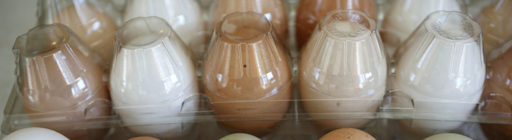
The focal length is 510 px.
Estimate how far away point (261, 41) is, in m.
0.26
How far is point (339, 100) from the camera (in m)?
0.26
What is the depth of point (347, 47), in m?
0.25
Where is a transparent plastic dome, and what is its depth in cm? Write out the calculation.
Pixel: (442, 68)
Endpoints: (430, 128), (452, 12)
Apparent size = √((452 − 430)² + (128 − 12)²) = 118 px
Real size ≈ 6.0 cm
Depth = focal length × real size / apparent size = 510 × 6.0 / 118 = 25.9 cm
